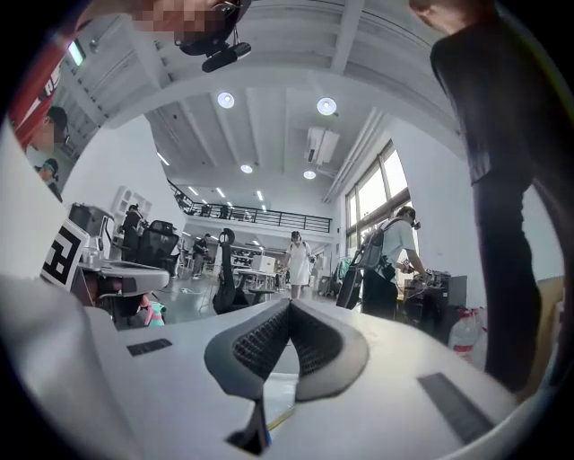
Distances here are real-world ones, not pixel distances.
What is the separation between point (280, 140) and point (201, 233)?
6.01 meters

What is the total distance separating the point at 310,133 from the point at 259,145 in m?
2.69

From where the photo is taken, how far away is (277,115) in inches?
168.29

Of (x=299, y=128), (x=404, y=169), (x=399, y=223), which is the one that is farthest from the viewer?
(x=299, y=128)

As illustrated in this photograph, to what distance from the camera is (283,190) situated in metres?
7.10

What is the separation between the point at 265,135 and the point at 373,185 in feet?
15.80

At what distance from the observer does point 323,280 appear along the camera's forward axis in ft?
18.08

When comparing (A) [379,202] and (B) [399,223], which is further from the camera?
(A) [379,202]

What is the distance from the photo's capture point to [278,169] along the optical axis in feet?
23.29

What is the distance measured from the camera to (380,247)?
106.8cm

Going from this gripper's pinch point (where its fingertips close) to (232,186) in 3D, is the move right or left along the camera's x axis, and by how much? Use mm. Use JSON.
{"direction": "left", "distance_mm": 2997}

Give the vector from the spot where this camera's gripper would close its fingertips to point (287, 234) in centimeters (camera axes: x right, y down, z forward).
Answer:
(-5.9, 5.6, 655.2)

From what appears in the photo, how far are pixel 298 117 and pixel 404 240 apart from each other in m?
5.35

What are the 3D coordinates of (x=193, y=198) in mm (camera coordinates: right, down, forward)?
(-5663, -2001, 7016)

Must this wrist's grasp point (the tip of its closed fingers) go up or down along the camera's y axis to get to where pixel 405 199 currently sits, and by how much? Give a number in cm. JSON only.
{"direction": "up", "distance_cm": 79.8}

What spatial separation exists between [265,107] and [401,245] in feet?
19.40

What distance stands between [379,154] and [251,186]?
19.674 ft

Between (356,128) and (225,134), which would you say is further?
(225,134)

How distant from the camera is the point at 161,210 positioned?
3.47 metres

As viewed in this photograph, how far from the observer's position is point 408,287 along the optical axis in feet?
4.15

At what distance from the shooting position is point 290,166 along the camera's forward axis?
663.5 centimetres

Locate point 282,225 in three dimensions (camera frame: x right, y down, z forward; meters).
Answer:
(-0.337, -0.294, 6.817)

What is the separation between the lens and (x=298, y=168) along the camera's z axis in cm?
663.8

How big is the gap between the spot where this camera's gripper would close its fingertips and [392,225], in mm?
1409

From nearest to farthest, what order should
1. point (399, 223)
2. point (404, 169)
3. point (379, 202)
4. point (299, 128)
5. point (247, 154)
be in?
point (399, 223)
point (404, 169)
point (379, 202)
point (299, 128)
point (247, 154)

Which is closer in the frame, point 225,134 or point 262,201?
point 225,134

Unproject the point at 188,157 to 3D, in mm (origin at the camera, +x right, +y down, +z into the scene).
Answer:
(-5655, -4195, 6143)
